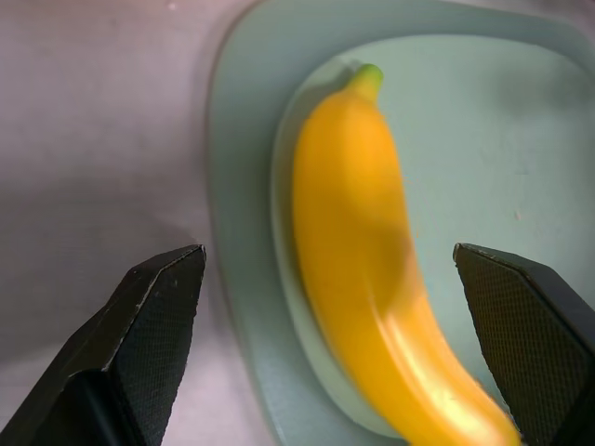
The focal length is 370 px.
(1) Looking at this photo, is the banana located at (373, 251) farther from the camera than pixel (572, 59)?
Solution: No.
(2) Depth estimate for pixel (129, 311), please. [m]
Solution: 0.06 metres from the camera.
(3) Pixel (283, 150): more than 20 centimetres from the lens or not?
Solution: No.
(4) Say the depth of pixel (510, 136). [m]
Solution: I'd estimate 0.20 metres.
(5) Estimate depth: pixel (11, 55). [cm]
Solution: Roughly 9 centimetres.
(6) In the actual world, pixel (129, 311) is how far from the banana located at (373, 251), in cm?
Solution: Straight line: 6 centimetres.
